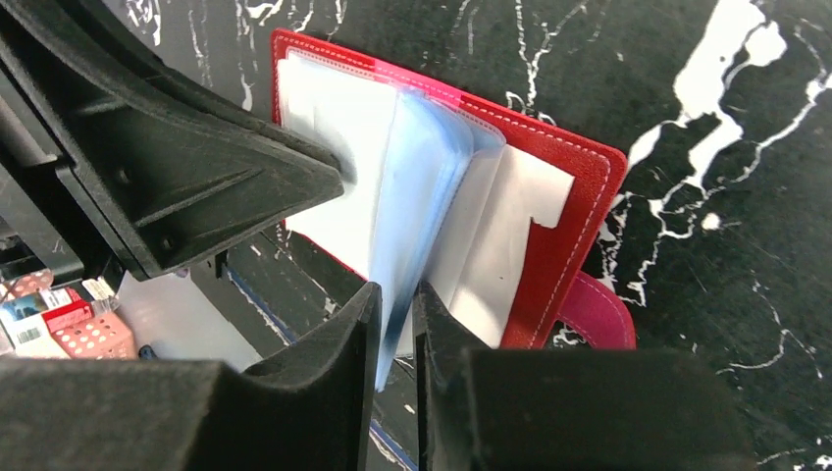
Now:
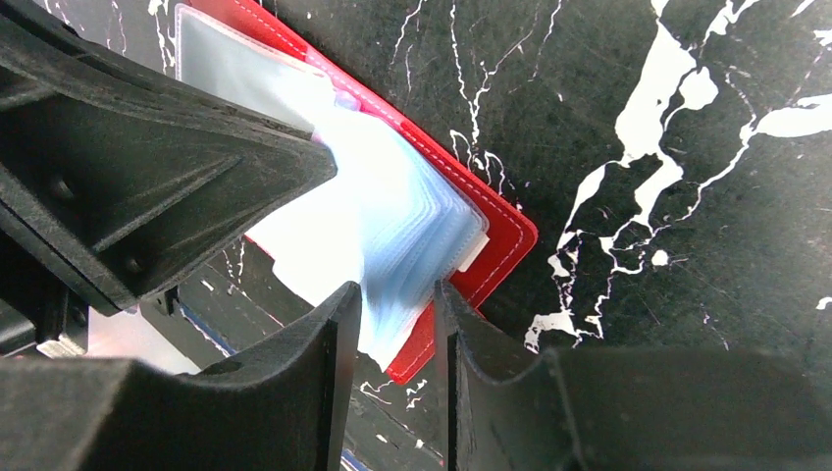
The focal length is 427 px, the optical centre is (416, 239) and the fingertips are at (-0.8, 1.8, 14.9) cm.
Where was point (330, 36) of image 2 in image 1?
[397, 2]
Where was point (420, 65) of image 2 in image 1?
[483, 27]
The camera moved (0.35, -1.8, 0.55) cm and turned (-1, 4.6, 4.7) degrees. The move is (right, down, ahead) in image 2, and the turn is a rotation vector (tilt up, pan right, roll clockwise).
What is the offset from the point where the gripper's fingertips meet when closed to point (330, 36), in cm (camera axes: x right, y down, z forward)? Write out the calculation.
Match in image 1: (397, 2)
Lens distortion: small
Corrected for the turn = (397, 2) rotated by (1, -4.6, -4.7) degrees = (342, -6)
Shift in y = -6 − 36 = -42 px
Pixels from centre = -6 − 239 = -245 px
Depth = (focal length × move down − pixels from centre × move ahead) / shift = (427 × (-1.8) − (-245) × 0.55) / (-42) = (-768.6 − (-134.75)) / (-42) = -633.85 / (-42) = 15.1 cm
Right of the camera = (x − centre x) × depth / focal length = (330 − 416) × 15.1 / 427 = -3.0 cm
Down from the camera = (y − centre y) × depth / focal length = (36 − 239) × 15.1 / 427 = -7.2 cm
From the fingertips = (right, down, depth) − fingertips = (-3.0, -7.2, 15.1) − (-0.8, 1.8, 14.9) = (-2.2, -9.0, 0.2) cm
Would the fingertips close on that exact spot? no
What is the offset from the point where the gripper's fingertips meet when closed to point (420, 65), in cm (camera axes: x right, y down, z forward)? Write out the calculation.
Match in image 1: (483, 27)
Lens distortion: small
Corrected for the turn = (483, 27) rotated by (1, -4.6, -4.7) degrees = (431, 16)
Shift in y = 16 − 65 = -49 px
Pixels from centre = 16 − 239 = -223 px
Depth = (focal length × move down − pixels from centre × move ahead) / shift = (427 × (-1.8) − (-223) × 0.55) / (-49) = (-768.6 − (-122.65)) / (-49) = -645.95 / (-49) = 13.2 cm
Right of the camera = (x − centre x) × depth / focal length = (420 − 416) × 13.2 / 427 = 0.1 cm
Down from the camera = (y − centre y) × depth / focal length = (65 − 239) × 13.2 / 427 = -5.4 cm
From the fingertips = (right, down, depth) − fingertips = (0.1, -5.4, 13.2) − (-0.8, 1.8, 14.9) = (0.9, -7.2, -1.7) cm
Would the fingertips close on that exact spot? no
